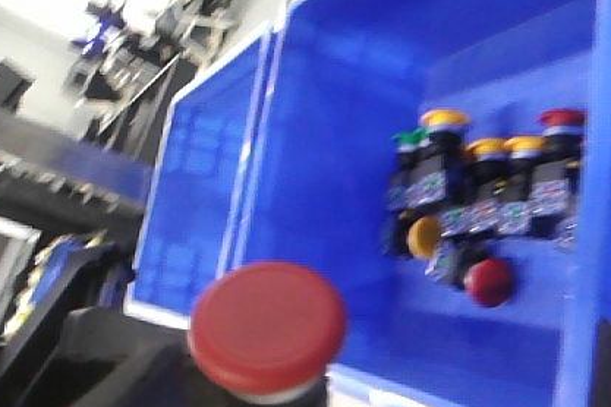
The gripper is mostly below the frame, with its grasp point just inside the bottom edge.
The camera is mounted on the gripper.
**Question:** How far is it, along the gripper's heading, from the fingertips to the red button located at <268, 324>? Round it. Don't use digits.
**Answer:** five centimetres

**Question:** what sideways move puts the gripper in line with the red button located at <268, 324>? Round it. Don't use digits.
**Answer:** three centimetres left

